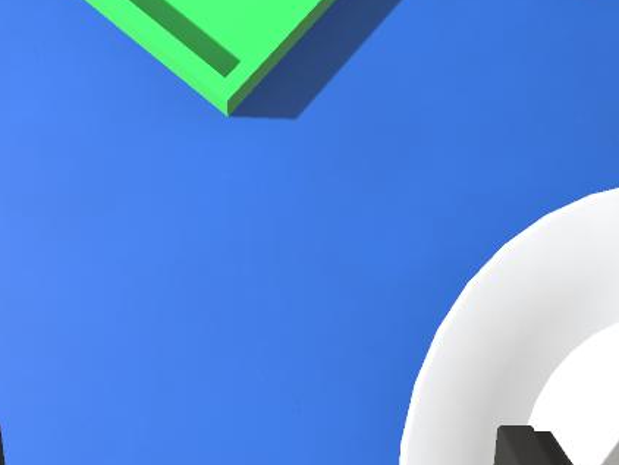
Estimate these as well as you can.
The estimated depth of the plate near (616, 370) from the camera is 26.2 cm.
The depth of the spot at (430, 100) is 27.8 cm.
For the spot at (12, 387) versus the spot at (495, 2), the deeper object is the spot at (495, 2).
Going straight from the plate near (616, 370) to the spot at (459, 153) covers 10.2 cm.
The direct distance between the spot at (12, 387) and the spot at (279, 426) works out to 9.4 cm.
